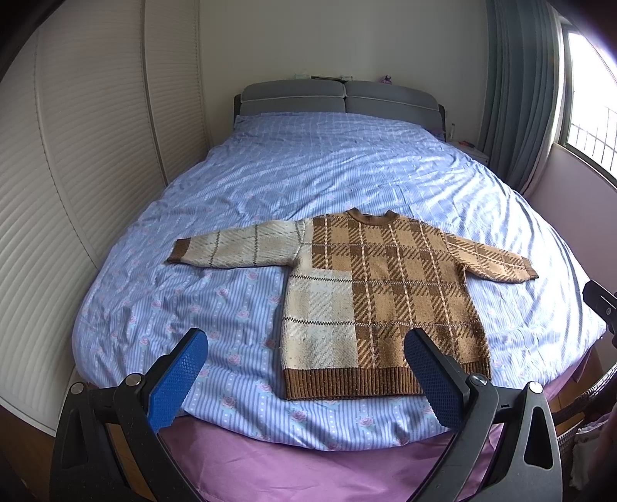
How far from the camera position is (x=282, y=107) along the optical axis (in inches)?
64.89

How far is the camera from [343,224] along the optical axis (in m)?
0.566

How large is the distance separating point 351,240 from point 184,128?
196.5cm

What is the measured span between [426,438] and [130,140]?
1.840 metres

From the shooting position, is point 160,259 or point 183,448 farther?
point 160,259

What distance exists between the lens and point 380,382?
319 millimetres

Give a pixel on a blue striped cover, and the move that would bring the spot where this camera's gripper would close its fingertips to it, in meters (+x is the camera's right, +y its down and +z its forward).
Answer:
[347,170], offset (0.156, -0.371, 0.686)

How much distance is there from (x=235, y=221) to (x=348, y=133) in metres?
1.091

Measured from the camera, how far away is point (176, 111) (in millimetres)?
1455

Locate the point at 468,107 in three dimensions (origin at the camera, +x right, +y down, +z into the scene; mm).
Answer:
(1702, -1607, 1623)

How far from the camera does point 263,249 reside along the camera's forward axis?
20.25 inches

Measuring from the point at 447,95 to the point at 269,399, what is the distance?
106.82 inches

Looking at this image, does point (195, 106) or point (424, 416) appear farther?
point (195, 106)

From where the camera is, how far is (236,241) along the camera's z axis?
1.764ft

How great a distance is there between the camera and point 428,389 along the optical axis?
3.24 inches

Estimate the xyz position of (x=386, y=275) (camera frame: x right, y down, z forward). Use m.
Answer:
(0.165, 0.028, 0.463)

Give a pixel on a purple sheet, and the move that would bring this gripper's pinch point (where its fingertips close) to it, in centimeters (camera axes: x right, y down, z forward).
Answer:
(309, 463), offset (0.6, 25.1, 11.6)

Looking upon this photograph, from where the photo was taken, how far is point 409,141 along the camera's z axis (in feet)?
4.211

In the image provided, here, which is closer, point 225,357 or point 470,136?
point 225,357
